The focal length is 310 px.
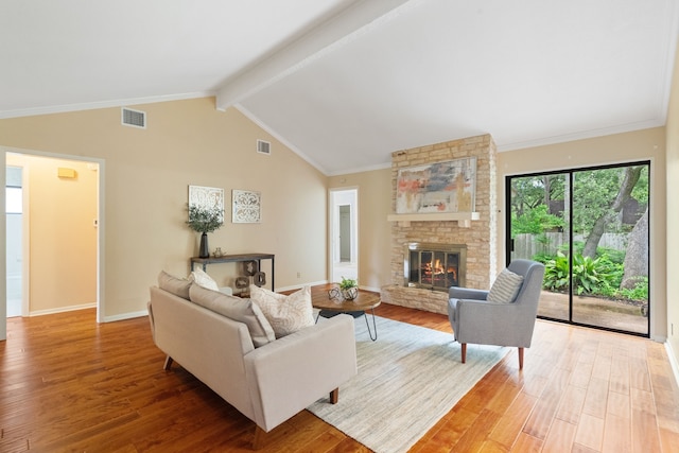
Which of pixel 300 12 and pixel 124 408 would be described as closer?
pixel 124 408

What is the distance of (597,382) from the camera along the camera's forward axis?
2.64 meters

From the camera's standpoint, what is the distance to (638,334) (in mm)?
3734

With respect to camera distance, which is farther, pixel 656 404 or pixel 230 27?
pixel 230 27

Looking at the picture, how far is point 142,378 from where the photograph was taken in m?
2.68

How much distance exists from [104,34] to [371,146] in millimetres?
4007

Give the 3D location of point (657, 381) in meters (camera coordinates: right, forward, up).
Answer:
(2.73, 2.66, -1.33)

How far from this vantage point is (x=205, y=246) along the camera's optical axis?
4.90 m

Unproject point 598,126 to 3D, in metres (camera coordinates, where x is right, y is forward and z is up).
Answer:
(3.25, 3.88, 1.25)

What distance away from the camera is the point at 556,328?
4.05 meters

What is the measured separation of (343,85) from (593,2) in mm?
2655

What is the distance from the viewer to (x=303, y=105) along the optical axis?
4988 millimetres

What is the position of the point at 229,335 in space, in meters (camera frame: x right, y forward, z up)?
(-0.65, 1.84, -0.65)

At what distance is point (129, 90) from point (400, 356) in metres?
4.58

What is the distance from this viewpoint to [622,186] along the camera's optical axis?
389cm

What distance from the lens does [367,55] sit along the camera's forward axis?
3.58 m

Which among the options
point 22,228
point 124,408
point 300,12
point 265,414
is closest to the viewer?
point 265,414

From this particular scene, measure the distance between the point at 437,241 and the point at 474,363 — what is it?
7.91 ft

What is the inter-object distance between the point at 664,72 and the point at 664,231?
1.75 m

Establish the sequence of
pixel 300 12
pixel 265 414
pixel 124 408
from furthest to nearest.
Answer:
pixel 300 12
pixel 124 408
pixel 265 414

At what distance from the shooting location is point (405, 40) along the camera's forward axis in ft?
10.6

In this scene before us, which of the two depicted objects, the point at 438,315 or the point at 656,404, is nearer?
the point at 656,404

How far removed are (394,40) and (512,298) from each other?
288cm
